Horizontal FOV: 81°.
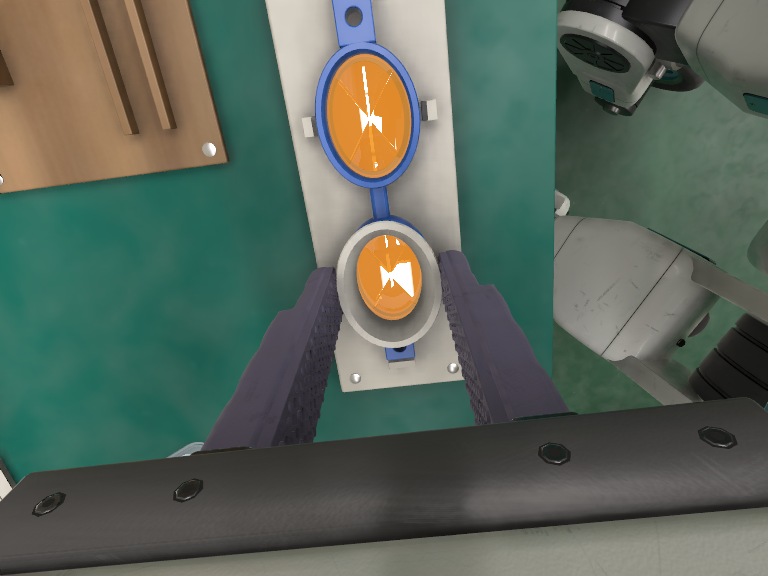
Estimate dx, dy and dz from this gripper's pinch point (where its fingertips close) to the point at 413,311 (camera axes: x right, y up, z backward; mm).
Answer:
(12, -14, -9)

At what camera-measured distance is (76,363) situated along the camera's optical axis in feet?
0.850

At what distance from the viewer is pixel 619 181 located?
3.120 ft

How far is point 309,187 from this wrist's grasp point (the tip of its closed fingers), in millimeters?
58

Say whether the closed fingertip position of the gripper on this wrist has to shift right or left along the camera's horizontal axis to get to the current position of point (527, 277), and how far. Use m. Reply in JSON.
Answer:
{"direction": "right", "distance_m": 0.073}

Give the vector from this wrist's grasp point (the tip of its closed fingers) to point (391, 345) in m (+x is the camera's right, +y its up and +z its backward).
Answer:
(0.001, -0.030, -0.004)

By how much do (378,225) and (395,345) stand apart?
59mm

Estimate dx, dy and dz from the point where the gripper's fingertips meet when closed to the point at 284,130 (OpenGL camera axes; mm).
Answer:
(-49, 72, -1)

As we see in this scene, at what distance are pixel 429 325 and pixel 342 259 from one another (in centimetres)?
5.1

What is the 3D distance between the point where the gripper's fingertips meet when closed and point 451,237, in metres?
0.038

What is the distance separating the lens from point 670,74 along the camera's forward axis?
2.550 feet

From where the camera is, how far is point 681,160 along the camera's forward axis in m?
0.933

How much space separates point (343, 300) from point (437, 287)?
43 mm

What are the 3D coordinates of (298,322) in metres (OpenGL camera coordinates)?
(-0.029, -0.012, -0.151)

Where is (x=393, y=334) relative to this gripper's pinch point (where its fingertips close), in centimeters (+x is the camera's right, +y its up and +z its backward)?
(0.2, -2.5, -0.5)

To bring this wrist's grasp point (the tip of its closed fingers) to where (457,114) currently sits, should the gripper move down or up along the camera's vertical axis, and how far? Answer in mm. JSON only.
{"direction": "up", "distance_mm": 78}

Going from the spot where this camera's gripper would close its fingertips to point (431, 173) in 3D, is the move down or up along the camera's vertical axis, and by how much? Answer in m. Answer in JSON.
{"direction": "up", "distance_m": 0.050}

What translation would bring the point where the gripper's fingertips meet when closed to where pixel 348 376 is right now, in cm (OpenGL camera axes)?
(-2.2, -5.1, -3.8)

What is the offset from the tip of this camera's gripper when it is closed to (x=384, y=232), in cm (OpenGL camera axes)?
(-0.2, 2.2, 1.4)

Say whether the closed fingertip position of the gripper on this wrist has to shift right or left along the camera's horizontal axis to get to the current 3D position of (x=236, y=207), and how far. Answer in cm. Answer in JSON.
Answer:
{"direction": "left", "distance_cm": 7.6}
